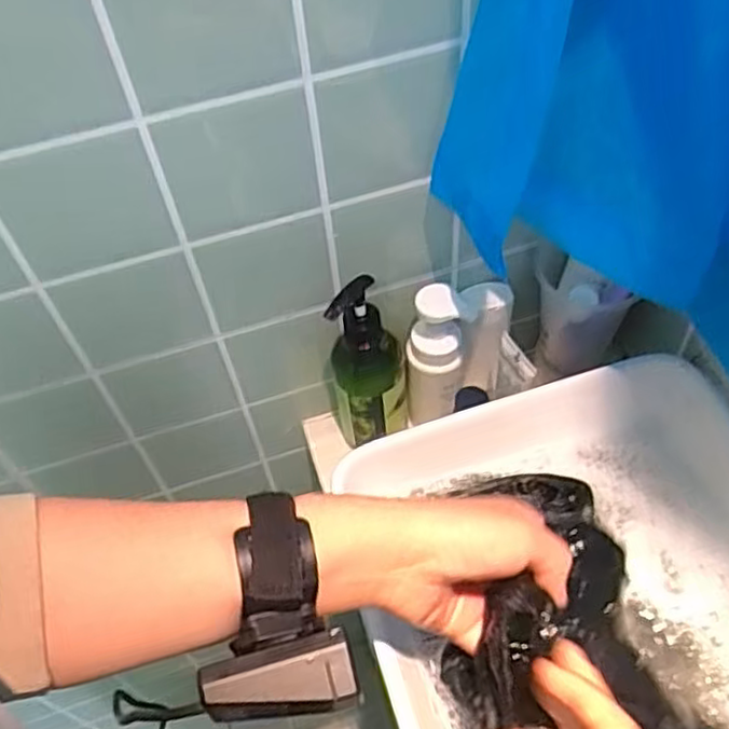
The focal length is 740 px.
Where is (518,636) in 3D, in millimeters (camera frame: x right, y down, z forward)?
(78, 138, 377)

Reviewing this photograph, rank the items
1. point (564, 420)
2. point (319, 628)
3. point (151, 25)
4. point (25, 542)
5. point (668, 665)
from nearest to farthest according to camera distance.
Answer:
point (25, 542) → point (319, 628) → point (668, 665) → point (564, 420) → point (151, 25)

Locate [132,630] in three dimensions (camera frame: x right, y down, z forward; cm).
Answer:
(-9.9, 11.3, 31.5)

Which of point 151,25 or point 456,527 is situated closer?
point 456,527

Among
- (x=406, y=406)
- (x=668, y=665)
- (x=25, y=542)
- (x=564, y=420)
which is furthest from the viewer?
(x=406, y=406)

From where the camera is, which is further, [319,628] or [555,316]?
[555,316]

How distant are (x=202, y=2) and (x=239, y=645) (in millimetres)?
583

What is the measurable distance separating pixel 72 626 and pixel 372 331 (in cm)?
32.1

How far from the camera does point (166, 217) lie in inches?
18.59

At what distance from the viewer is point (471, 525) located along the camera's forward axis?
0.358 meters

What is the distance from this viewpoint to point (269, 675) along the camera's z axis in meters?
0.327

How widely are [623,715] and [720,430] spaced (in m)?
0.309

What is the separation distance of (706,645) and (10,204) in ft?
1.692

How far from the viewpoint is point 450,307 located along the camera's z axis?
1.846ft

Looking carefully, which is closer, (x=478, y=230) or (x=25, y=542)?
(x=25, y=542)

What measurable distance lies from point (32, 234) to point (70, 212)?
0.028 m

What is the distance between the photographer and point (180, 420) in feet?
2.101

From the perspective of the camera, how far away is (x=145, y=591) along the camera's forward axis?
0.314 meters

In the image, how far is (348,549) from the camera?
13.73 inches

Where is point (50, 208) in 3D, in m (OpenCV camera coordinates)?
(-0.188, -0.093, 0.444)

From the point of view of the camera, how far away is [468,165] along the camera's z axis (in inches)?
17.89

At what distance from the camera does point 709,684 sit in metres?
0.475

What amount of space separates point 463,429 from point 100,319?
0.272 m
